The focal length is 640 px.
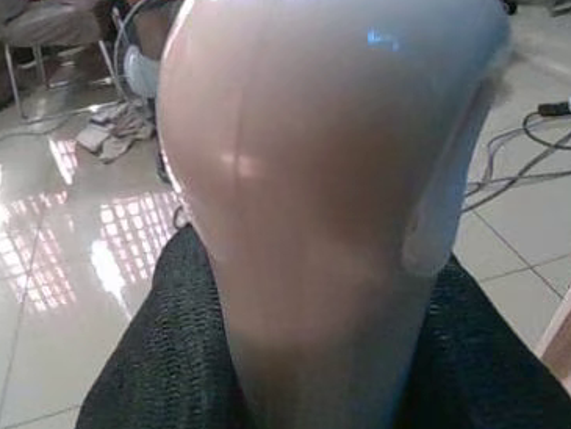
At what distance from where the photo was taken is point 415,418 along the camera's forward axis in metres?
0.07

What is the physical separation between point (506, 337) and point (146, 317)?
3.8 cm

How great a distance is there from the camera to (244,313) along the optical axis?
0.06m

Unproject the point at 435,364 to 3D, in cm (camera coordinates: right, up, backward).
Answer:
(1.5, -1.5, -6.5)

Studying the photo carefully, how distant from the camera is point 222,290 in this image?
0.207ft

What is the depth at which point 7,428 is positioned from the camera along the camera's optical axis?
1.09 metres

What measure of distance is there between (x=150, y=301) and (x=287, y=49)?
1.32 inches

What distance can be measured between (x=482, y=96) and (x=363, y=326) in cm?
2.5

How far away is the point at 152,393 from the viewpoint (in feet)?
0.20

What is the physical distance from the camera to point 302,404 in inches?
2.58

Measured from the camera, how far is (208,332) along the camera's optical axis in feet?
0.21

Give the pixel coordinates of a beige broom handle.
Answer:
[321, 188]

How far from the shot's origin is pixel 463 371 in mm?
63

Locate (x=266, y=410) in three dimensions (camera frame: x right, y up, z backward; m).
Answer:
(-0.002, -0.021, -0.068)
